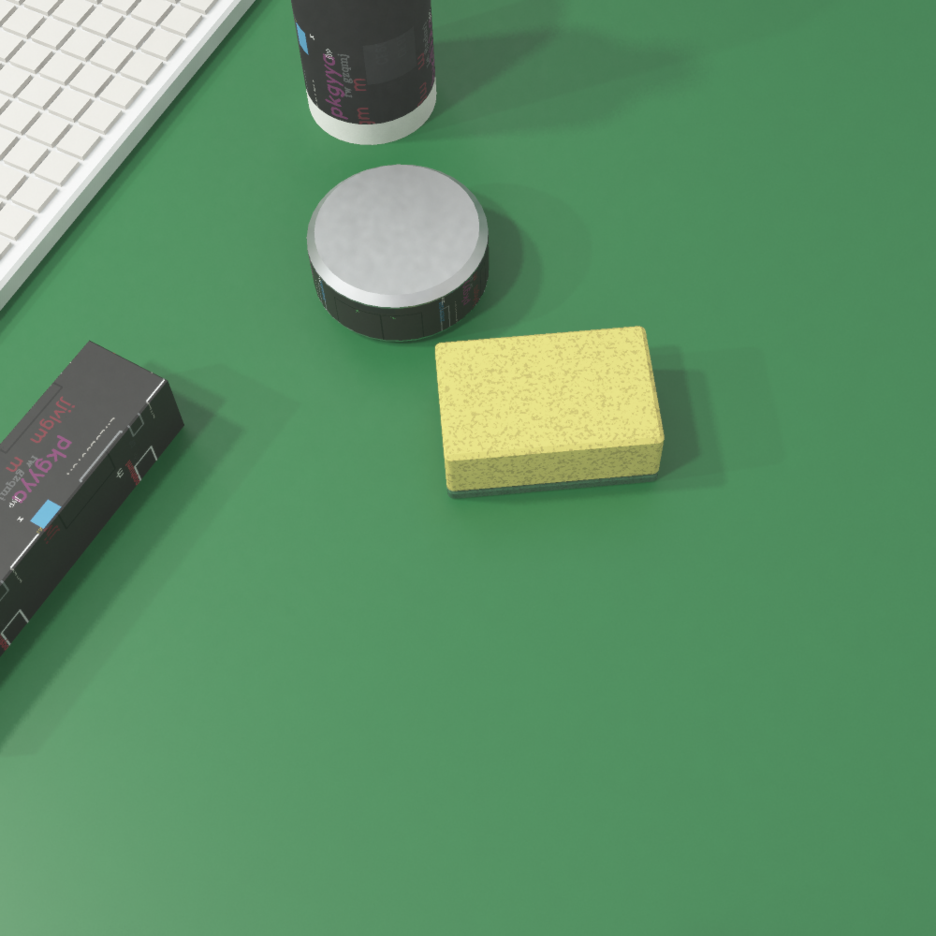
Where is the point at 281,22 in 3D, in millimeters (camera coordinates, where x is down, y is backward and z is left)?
(-243, -800, 102)

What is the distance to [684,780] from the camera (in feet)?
1.912

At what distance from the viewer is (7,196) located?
72.2cm

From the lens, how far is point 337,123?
2.447ft

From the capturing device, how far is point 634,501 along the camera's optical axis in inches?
25.44

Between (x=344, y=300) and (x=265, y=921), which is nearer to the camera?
(x=265, y=921)

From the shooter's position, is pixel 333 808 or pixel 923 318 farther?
pixel 923 318

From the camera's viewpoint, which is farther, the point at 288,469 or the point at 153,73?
the point at 153,73

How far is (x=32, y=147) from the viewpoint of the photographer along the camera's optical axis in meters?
0.737

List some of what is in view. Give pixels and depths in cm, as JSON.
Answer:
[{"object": "can", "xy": [399, 252], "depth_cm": 67.5}]

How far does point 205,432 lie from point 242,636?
10.4 centimetres

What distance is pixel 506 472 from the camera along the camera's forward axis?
0.632 metres

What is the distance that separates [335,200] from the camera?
691 millimetres

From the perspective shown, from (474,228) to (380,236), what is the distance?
4.4 centimetres

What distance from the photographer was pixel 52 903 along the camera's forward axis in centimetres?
56.5

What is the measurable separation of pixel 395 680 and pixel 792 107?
371 millimetres

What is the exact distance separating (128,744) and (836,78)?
49.0 cm

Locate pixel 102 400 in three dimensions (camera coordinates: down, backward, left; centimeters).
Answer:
(-2.9, -63.4, 15.8)
